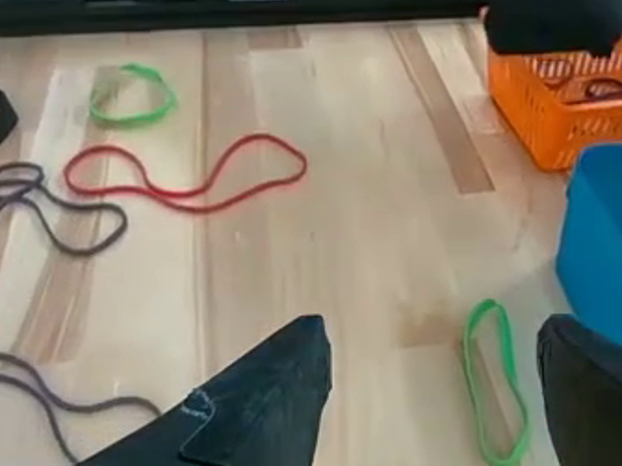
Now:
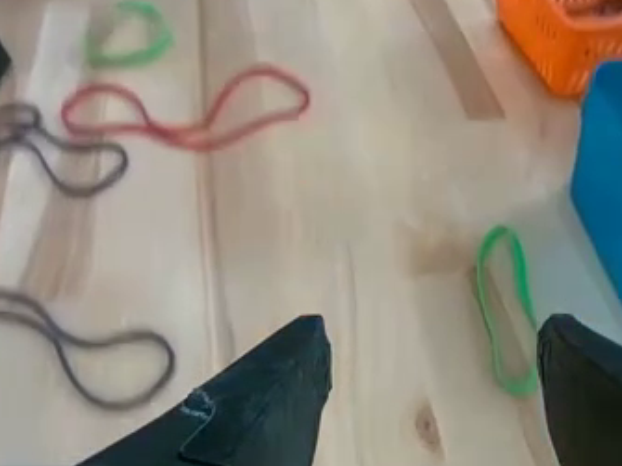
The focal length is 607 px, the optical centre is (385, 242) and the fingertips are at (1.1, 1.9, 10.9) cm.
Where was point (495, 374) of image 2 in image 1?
[480, 449]
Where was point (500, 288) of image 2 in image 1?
[487, 362]
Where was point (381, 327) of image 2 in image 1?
[370, 399]
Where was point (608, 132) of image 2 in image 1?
[593, 210]
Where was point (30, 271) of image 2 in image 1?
[25, 333]
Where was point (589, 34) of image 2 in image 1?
[576, 114]
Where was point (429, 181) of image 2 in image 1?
[420, 252]
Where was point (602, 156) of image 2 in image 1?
[587, 234]
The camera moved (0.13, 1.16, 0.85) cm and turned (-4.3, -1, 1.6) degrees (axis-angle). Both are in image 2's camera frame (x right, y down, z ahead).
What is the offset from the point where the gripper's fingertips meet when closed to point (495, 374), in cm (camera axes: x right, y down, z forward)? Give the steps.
In image 1: (480, 449)
Lens distortion: small
Corrected for the turn = (480, 449) rotated by (4.3, 1, -1.6) degrees = (494, 397)
Shift in y = 397 − 374 = 23 px
Pixels from centre = 397 − 242 = 155 px
Depth = (focal length × move down − pixels from centre × move ahead) ÷ shift = (607 × 1.16 − 155 × 0.85) ÷ 23 = (704.12 − 131.75) ÷ 23 = 572.37 ÷ 23 = 24.9 cm
Right of the camera = (x − centre x) × depth ÷ focal length = (495 − 385) × 24.9 ÷ 607 = 4.5 cm
Down from the camera = (y − centre y) × depth ÷ focal length = (374 − 242) × 24.9 ÷ 607 = 5.4 cm
Offset = (right, down, depth) − fingertips = (4.5, 5.4, 24.9) − (1.1, 1.9, 10.9) = (3.4, 3.5, 14.0) cm
Between the fingers? no
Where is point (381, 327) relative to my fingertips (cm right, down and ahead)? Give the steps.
In image 1: (370, 399)
Lens distortion: small
Corrected for the turn = (370, 399) rotated by (4.3, 1, -1.6) degrees = (384, 351)
Shift in y = 351 − 327 = 24 px
Pixels from centre = 351 − 242 = 109 px
Depth = (focal length × move down − pixels from centre × move ahead) ÷ shift = (607 × 1.16 − 109 × 0.85) ÷ 24 = (704.12 − 92.65) ÷ 24 = 611.47 ÷ 24 = 25.5 cm
Right of the camera = (x − centre x) × depth ÷ focal length = (381 − 385) × 25.5 ÷ 607 = -0.2 cm
Down from the camera = (y − centre y) × depth ÷ focal length = (327 − 242) × 25.5 ÷ 607 = 3.6 cm
Offset = (right, down, depth) − fingertips = (-0.2, 3.6, 25.5) − (1.1, 1.9, 10.9) = (-1.3, 1.7, 14.6) cm
Between the fingers? no
